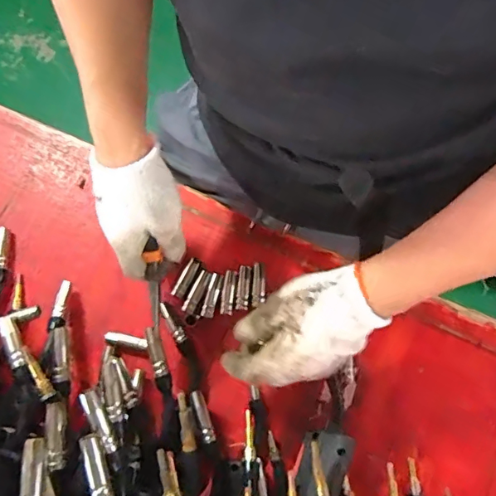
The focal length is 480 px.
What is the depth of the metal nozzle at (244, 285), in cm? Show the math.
Edge pixels: (245, 265), (241, 310)
Real size ~ 5.3 cm
Size in pixels = sqrt((245 - 241)**2 + (310 - 265)**2) = 45 px
Distance = focal length * real size / size in pixels = 480 * 5.3 / 45 = 56.5 cm
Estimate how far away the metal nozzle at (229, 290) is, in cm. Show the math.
Edge pixels: (230, 270), (226, 314)
Real size ~ 5.4 cm
Size in pixels = sqrt((230 - 226)**2 + (314 - 270)**2) = 44 px
Distance = focal length * real size / size in pixels = 480 * 5.4 / 44 = 58.9 cm
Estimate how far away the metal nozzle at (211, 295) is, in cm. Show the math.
Edge pixels: (218, 273), (205, 318)
Real size ~ 5.5 cm
Size in pixels = sqrt((218 - 205)**2 + (318 - 273)**2) = 47 px
Distance = focal length * real size / size in pixels = 480 * 5.5 / 47 = 56.2 cm
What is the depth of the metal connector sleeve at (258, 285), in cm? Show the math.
Edge pixels: (258, 262), (256, 307)
Real size ~ 5.3 cm
Size in pixels = sqrt((258 - 256)**2 + (307 - 262)**2) = 45 px
Distance = focal length * real size / size in pixels = 480 * 5.3 / 45 = 56.5 cm
